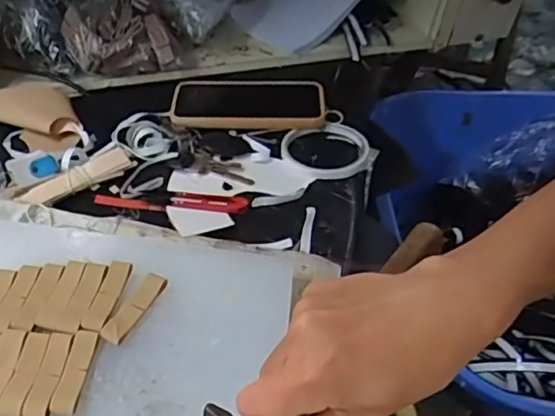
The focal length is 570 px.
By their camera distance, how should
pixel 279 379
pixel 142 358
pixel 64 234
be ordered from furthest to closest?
1. pixel 64 234
2. pixel 142 358
3. pixel 279 379

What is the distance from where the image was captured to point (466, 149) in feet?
2.98

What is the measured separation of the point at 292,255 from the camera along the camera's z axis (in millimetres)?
468

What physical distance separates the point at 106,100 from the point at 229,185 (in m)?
0.21

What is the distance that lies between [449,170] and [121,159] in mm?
550

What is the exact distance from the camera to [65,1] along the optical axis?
657 mm

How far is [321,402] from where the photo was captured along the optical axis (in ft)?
0.84

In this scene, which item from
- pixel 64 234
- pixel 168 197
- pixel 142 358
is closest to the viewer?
pixel 142 358

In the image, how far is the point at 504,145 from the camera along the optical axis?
85.1cm

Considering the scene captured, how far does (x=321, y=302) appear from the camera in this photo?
28.3 cm

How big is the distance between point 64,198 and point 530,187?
0.65m

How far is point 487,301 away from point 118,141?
1.306 ft

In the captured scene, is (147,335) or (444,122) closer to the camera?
(147,335)

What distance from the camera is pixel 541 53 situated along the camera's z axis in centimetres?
202.8

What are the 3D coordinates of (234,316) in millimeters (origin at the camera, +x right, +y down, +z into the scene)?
(-30, 75, 390)

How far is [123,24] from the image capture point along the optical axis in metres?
0.63

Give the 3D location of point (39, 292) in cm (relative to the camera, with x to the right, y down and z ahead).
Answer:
(-16.9, 6.0, 38.4)

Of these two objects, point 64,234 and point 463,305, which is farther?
point 64,234

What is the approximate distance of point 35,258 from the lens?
1.328ft

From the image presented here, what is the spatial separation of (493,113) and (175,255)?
2.040ft

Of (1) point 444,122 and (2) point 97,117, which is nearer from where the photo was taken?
(2) point 97,117

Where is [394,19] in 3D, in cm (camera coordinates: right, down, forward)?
(14.0, -23.3, 76.9)

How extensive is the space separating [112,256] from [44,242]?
2.18 inches
